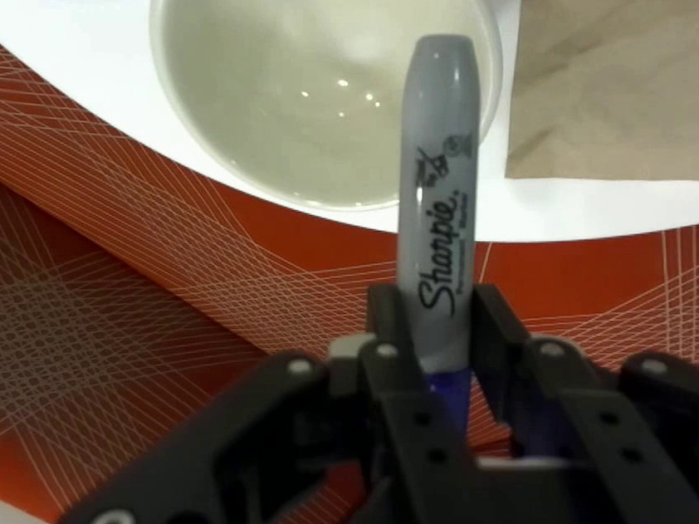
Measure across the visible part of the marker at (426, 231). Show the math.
Real span ~ 1.9 cm
Endpoints: (398, 230), (473, 233)
Span in pixels = sqrt((473 - 398)**2 + (233 - 230)**2) = 75 px
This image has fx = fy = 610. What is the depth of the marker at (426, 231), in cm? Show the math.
Depth = focal length * real span / span in pixels = 610 * 1.9 / 75 = 15.5 cm
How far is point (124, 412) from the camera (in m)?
0.86
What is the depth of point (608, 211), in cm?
31.3
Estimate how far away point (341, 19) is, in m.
0.26
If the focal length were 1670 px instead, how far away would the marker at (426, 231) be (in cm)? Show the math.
Depth = focal length * real span / span in pixels = 1670 * 1.9 / 75 = 42.3 cm
